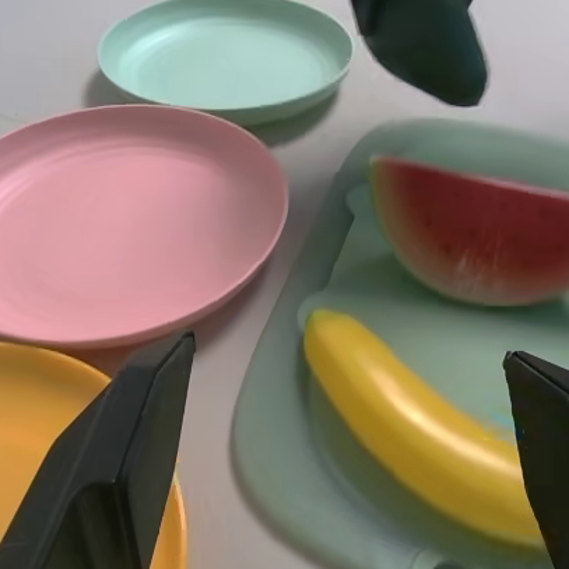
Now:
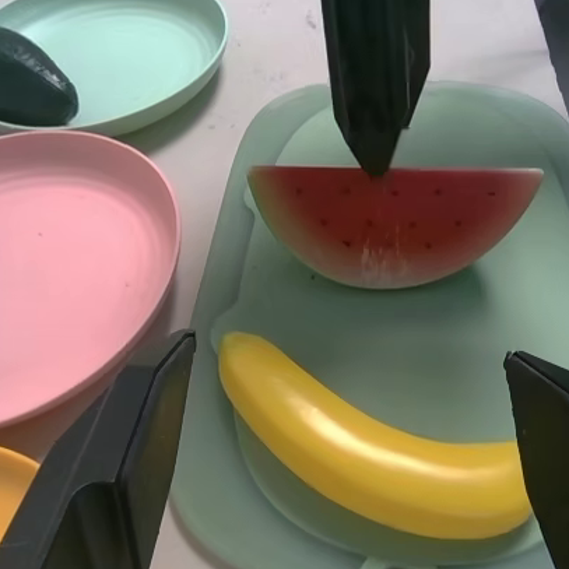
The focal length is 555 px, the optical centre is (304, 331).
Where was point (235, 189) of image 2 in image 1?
[339, 190]
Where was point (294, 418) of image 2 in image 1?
[376, 391]
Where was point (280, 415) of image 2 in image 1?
[363, 386]
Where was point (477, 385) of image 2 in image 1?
hidden
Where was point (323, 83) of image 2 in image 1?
[430, 117]
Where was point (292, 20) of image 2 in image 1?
hidden
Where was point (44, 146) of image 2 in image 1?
[170, 118]
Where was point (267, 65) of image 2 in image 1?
[382, 94]
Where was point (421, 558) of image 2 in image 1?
[479, 559]
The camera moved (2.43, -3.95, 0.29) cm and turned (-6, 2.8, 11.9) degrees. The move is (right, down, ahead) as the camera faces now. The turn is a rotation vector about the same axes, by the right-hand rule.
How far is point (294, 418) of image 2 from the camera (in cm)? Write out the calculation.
Same point in image 1: (376, 391)
Lens distortion: small
Corrected for the turn = (376, 391) rotated by (6, -2.8, -11.9) degrees = (353, 320)
Parallax in y = 320 - 418 = -98 px
Pixels from centre = 320 - 331 = -11 px
Depth = (focal length × move down - pixels from centre × move ahead) / parallax = (555 × (-3.95) - (-11) × 0.29) / (-98) = (-2192.25 - (-3.19)) / (-98) = -2189.06 / (-98) = 22.3 cm
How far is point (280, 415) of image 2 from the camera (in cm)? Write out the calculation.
Same point in image 1: (363, 386)
Lens distortion: small
Corrected for the turn = (363, 386) rotated by (6, -2.8, -11.9) degrees = (340, 318)
Parallax in y = 318 - 415 = -97 px
Pixels from centre = 318 - 331 = -13 px
Depth = (focal length × move down - pixels from centre × move ahead) / parallax = (555 × (-3.95) - (-13) × 0.29) / (-97) = (-2192.25 - (-3.77)) / (-97) = -2188.48 / (-97) = 22.6 cm
